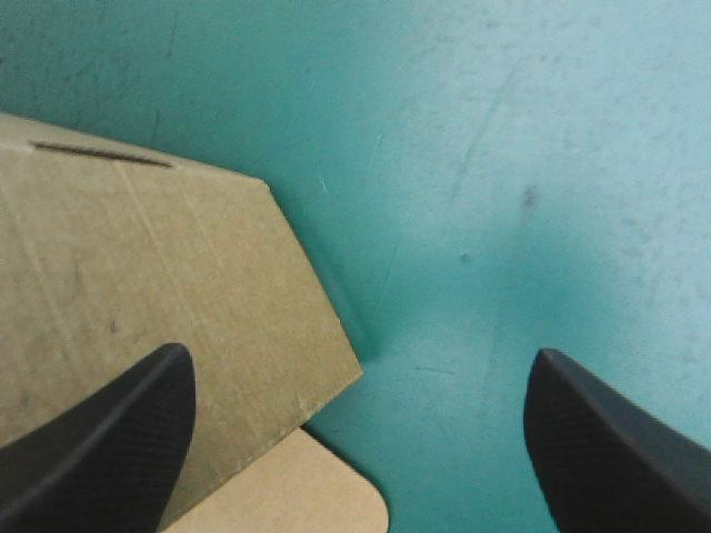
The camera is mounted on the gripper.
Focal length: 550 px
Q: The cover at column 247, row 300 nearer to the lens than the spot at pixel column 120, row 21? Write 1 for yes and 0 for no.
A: 1
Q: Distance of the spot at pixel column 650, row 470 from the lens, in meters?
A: about 0.076 meters
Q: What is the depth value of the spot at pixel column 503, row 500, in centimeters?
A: about 24.3 centimeters
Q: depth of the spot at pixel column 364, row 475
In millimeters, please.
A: about 264 millimeters
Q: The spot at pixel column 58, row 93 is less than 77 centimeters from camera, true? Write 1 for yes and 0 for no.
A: 1
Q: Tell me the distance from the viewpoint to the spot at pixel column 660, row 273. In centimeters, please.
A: about 21.9 centimeters
